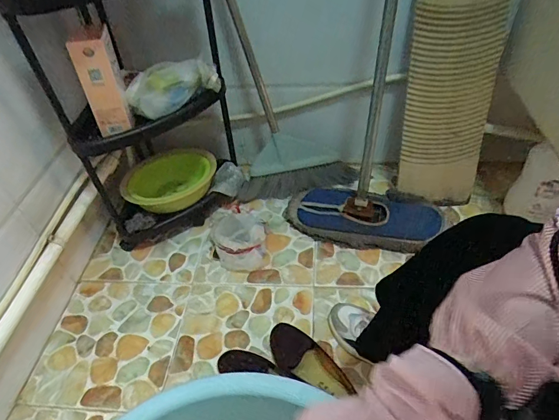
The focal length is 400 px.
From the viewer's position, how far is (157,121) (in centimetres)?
85.0

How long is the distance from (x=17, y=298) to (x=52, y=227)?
0.514ft

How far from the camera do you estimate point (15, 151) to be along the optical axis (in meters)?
0.77

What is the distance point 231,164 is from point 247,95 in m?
0.20

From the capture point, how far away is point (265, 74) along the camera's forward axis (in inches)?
53.45

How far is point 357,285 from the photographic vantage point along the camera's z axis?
3.029 ft

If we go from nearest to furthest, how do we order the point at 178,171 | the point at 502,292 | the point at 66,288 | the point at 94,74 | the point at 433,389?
the point at 433,389 → the point at 502,292 → the point at 94,74 → the point at 66,288 → the point at 178,171

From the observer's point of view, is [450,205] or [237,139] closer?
[450,205]

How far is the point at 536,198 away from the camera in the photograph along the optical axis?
0.90 m

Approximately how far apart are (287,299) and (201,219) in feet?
1.14

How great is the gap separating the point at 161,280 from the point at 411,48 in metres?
0.76

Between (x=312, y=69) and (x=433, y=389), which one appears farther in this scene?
(x=312, y=69)

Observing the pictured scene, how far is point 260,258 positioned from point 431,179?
52.1 centimetres

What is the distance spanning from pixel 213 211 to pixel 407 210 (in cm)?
51.8

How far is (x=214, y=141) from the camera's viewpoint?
1048 millimetres

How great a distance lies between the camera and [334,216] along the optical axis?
1018 mm

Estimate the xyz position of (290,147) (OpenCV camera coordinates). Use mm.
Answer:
(31, -166, 1056)

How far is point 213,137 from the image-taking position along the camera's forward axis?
3.406 ft

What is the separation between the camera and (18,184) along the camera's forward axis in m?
0.78

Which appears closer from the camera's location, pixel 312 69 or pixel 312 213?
pixel 312 213

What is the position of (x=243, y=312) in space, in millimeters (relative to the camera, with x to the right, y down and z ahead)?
(-83, 237, 910)

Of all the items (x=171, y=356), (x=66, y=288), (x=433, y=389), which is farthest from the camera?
(x=66, y=288)

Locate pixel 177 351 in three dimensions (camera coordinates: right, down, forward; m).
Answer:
(-0.220, 0.303, 0.850)
